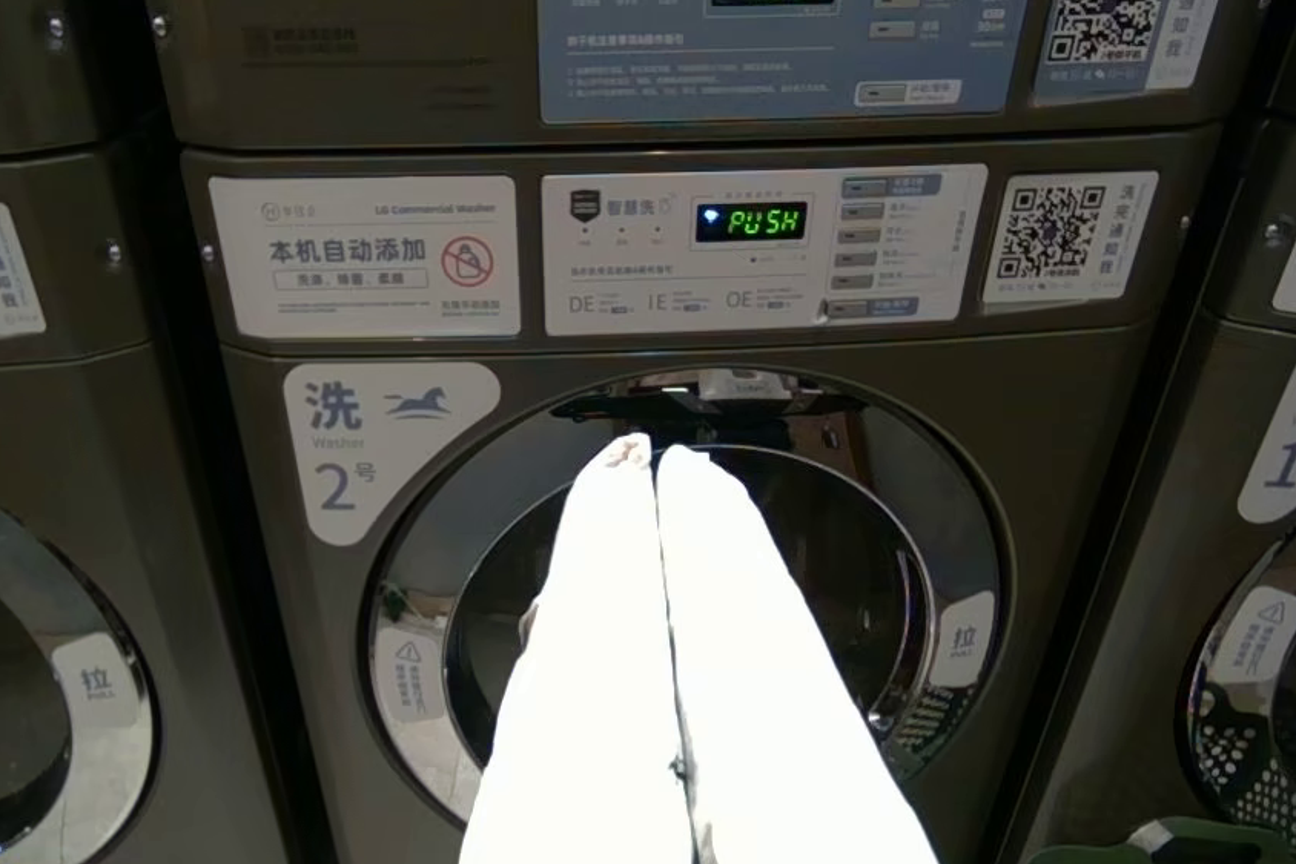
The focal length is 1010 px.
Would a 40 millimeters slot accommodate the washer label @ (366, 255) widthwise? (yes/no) No.
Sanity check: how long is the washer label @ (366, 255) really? 188 millimeters.
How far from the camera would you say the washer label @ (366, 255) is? 638 millimeters.
